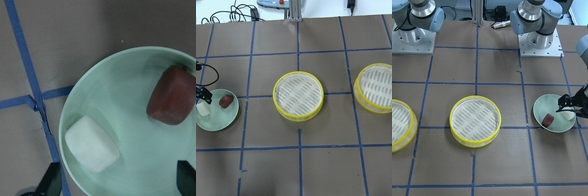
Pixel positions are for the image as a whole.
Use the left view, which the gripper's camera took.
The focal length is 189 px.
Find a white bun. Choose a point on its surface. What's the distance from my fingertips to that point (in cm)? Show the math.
Where the fingertips would meet: at (117, 166), depth ≈ 16.0 cm
White bun: at (92, 144), depth ≈ 20.4 cm
Forward = object depth − fingertip depth = 20.4 − 16.0 = 4.4 cm
Right of the fingertips ≈ -2.4 cm
Down from the fingertips ≈ -0.8 cm
Straight-line distance = √(forward² + right² + down²) = √(4.4² + (-2.4)² + (-0.8)²) = 5.1 cm
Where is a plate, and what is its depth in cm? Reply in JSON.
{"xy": [134, 134], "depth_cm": 22.8}
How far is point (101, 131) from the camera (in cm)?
21.1
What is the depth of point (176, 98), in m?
0.19
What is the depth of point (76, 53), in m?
0.21
